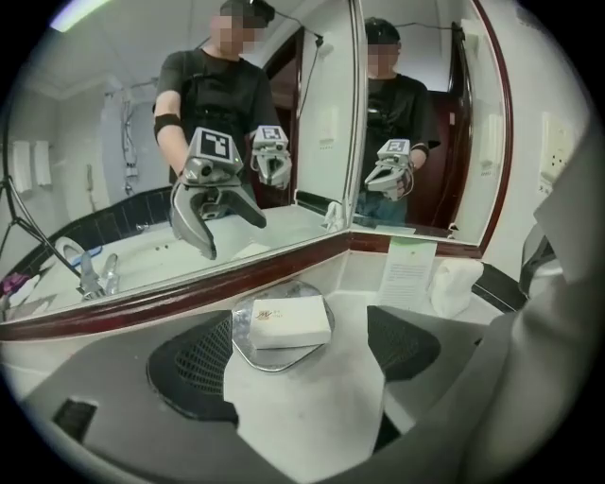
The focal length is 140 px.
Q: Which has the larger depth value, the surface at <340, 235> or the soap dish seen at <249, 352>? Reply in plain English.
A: The surface at <340, 235> is deeper.
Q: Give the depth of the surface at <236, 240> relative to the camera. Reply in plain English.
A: Maybe 0.475 meters.
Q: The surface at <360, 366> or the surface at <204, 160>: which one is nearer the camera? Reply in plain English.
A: The surface at <360, 366> is nearer the lens.
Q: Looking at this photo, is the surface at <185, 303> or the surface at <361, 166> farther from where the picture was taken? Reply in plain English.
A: The surface at <361, 166> lies farther out.
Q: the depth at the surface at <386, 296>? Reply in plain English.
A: 0.208 meters, roughly.
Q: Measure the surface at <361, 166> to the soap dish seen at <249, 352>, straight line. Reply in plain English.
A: About 0.254 meters apart.
